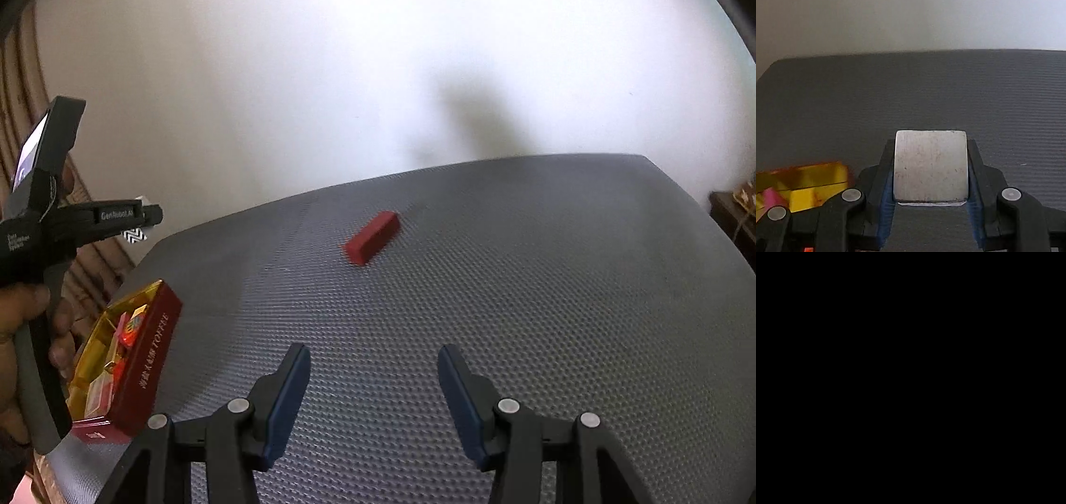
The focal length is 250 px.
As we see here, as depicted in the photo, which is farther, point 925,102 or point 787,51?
point 787,51

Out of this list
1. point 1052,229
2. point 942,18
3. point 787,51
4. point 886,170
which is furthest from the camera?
point 787,51

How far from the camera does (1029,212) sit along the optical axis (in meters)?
0.066

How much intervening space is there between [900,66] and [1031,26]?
0.235m

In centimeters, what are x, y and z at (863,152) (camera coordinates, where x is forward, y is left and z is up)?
(32.8, 6.3, -3.6)

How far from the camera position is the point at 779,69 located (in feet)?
1.725

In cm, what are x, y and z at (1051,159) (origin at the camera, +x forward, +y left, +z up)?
(25.9, -15.9, -4.4)

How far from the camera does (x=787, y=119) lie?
404mm

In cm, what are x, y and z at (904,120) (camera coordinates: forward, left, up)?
(35.0, 1.0, 0.7)

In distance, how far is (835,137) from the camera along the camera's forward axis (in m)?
0.356

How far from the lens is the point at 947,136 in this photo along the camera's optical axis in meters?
0.098

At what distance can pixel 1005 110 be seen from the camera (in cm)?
32.0

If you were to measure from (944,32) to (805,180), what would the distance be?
1.039 feet

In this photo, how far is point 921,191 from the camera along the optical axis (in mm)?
90

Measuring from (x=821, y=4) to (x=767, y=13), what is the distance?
6.51 inches

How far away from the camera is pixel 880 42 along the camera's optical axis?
45.6cm

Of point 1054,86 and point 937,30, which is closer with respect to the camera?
point 1054,86

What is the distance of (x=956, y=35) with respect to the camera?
1.325 ft

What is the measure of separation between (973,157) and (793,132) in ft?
1.165

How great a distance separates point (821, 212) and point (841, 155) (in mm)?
269

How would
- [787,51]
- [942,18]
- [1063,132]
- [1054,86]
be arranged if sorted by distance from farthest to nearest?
[787,51]
[942,18]
[1054,86]
[1063,132]

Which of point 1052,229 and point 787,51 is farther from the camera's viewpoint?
point 787,51

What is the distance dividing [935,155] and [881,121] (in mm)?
268
